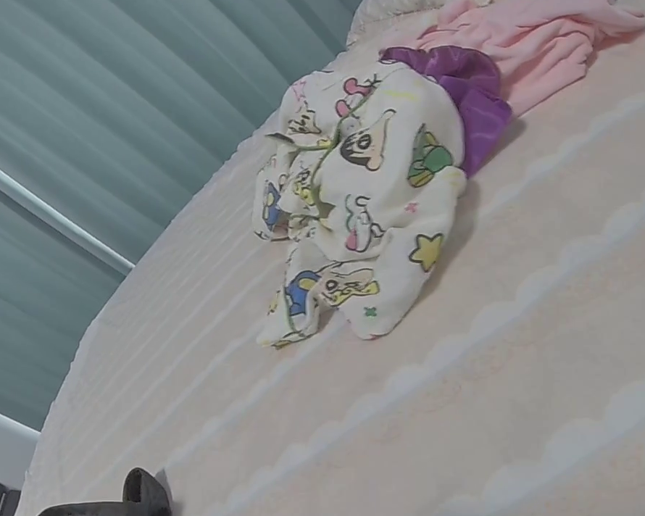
Compute the norm of the vector from the point at (137, 472) to the point at (35, 425).
A. 140.9 centimeters
B. 269.0 centimeters
C. 73.9 centimeters
Answer: B.
Give me the depth of the point at (11, 400).
A. 80.9 centimeters
B. 125.1 centimeters
C. 193.6 centimeters
Answer: C.
Please compute the straight-line distance between the point at (341, 318) and the point at (28, 512).
A. 19.7 centimeters
B. 101.8 centimeters
C. 34.0 centimeters
D. 58.8 centimeters
Answer: B.
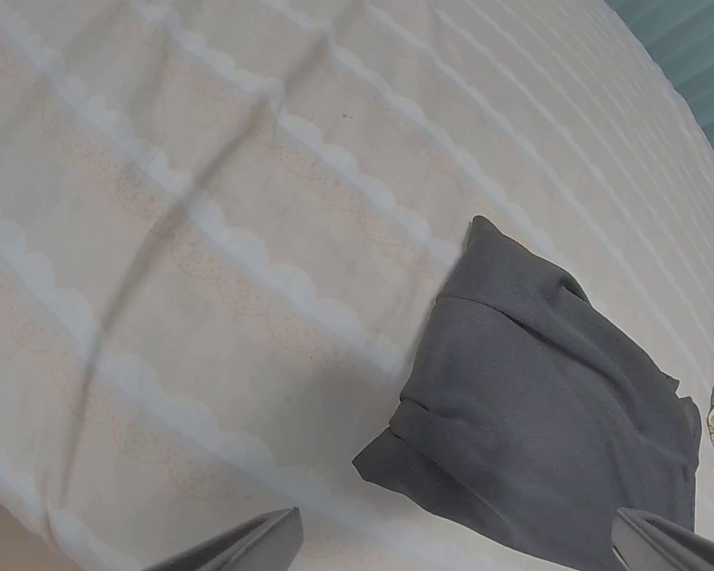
Compute the norm of the vector from the point at (597, 235) to the point at (516, 570).
A. 7.4 centimeters
B. 14.9 centimeters
C. 29.7 centimeters
Answer: C.
Give me the depth of the point at (454, 391).
A. 8.9 centimeters
B. 15.1 centimeters
Answer: B.
Please compute the straight-line distance between the point at (359, 160) and the point at (430, 80).
A. 17.0 centimeters
B. 11.3 centimeters
C. 25.6 centimeters
D. 38.5 centimeters
Answer: B.
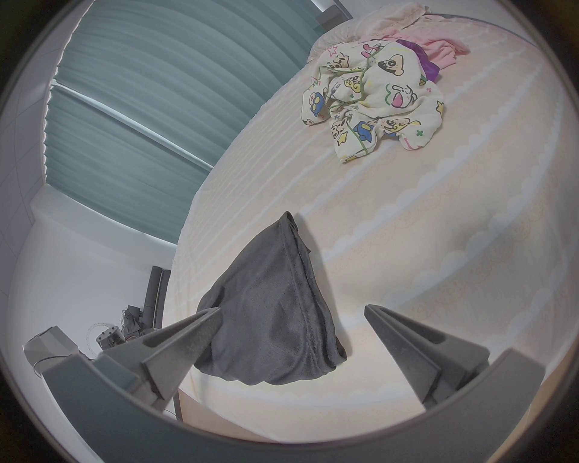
Compute the norm of the vector from the point at (335, 305) to the point at (325, 323).
A. 21.5 centimeters
B. 4.7 centimeters
C. 2.2 centimeters
D. 10.1 centimeters
Answer: C.
Give me the depth of the point at (332, 365).
A. 5.2 centimeters
B. 11.3 centimeters
Answer: B.
Please compute the straight-line distance between the point at (315, 229) and the point at (280, 107).
A. 65.1 centimeters
B. 24.3 centimeters
C. 39.8 centimeters
Answer: A.
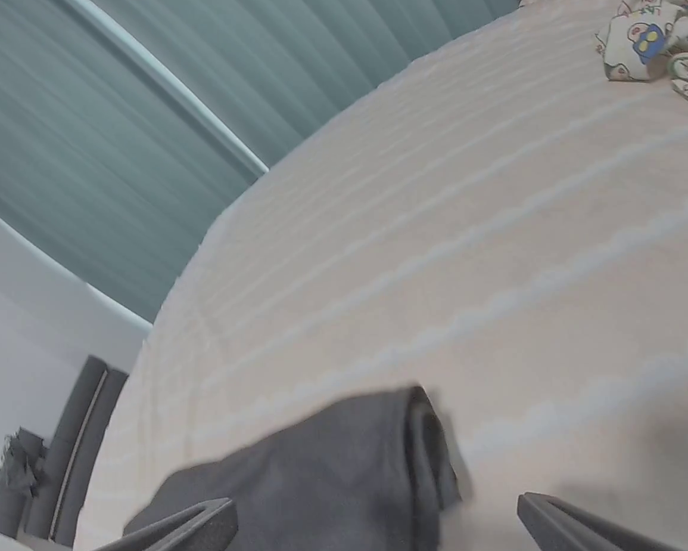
Compute the norm of the vector from the point at (436, 121) to the point at (170, 529).
A. 258.1 centimeters
B. 117.4 centimeters
C. 24.3 centimeters
D. 53.4 centimeters
Answer: D.
Give me the depth of the point at (436, 121).
A. 45.5 centimeters
B. 81.7 centimeters
C. 25.4 centimeters
Answer: A.
Please compute the straight-line distance between the point at (274, 343) and the point at (390, 316).
A. 6.0 centimeters
B. 14.8 centimeters
C. 23.3 centimeters
D. 9.4 centimeters
Answer: B.
